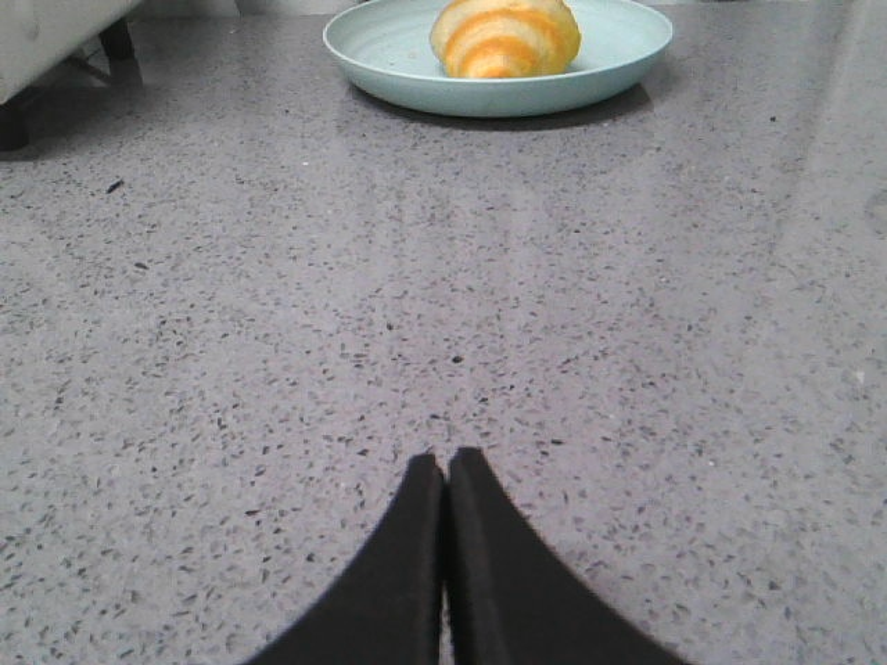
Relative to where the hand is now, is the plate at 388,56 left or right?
left
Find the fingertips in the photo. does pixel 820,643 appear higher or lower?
lower
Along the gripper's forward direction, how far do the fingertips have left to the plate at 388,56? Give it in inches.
14.7 inches
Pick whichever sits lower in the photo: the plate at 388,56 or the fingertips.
the fingertips
